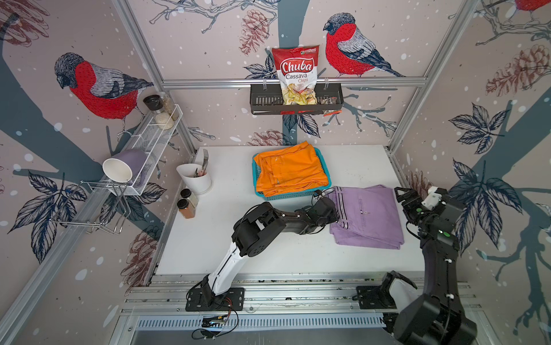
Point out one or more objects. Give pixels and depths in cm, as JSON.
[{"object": "purple white cup", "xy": [123, 166], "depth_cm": 61.8}, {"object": "white utensil holder cup", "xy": [202, 185], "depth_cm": 99.0}, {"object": "red cassava chips bag", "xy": [296, 67], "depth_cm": 81.5}, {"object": "black lid spice jar", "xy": [154, 102], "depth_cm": 79.5}, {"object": "wire cup rack", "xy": [95, 206], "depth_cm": 59.5}, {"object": "glass jar on shelf", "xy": [168, 105], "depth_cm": 86.6}]
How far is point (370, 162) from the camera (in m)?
1.20
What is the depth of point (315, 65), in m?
0.83
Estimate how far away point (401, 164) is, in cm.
119.8
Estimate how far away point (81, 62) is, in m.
0.61
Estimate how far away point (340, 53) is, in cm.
89.5
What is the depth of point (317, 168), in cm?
98.8
